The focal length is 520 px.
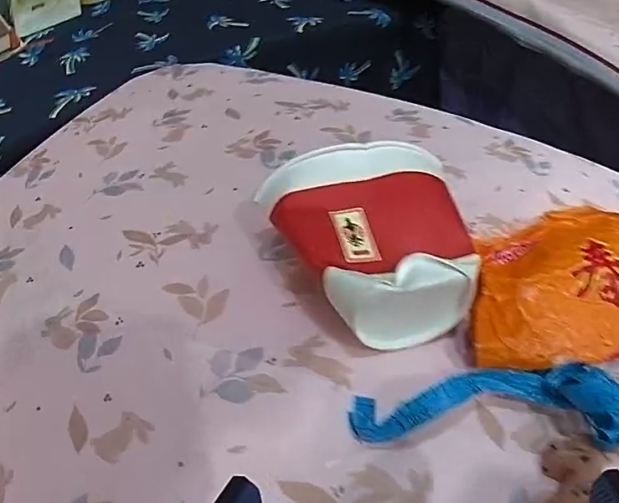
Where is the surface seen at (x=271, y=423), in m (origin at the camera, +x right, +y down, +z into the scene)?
(-0.015, 0.062, 0.182)

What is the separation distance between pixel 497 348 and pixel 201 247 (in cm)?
14.9

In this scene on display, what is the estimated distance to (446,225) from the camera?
0.684 feet

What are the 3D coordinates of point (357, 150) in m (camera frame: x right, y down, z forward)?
(0.020, -0.046, 0.232)

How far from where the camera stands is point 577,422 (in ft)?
0.584

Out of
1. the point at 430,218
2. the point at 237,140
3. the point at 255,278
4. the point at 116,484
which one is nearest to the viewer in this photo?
the point at 116,484

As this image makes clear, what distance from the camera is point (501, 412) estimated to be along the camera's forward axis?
0.603 ft

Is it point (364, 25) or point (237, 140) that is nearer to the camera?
point (237, 140)

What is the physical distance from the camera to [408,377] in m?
0.194

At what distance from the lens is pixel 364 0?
61.6 centimetres

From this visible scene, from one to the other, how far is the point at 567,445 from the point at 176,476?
0.147m

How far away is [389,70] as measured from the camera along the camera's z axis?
25.09 inches

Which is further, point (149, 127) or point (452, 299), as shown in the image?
point (149, 127)

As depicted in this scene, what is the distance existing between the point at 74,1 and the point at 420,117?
0.517 meters

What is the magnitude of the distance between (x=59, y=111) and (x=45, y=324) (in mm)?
259

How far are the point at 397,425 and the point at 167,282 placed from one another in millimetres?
130

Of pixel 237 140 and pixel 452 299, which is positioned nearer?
pixel 452 299

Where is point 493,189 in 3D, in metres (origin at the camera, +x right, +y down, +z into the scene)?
(0.104, -0.038, 0.283)

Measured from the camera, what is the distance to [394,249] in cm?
20.4

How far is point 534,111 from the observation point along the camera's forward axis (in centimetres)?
60.1

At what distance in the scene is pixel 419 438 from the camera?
0.578 ft

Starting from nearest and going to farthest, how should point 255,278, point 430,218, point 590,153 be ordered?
point 430,218
point 255,278
point 590,153

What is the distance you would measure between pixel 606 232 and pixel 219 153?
0.734ft
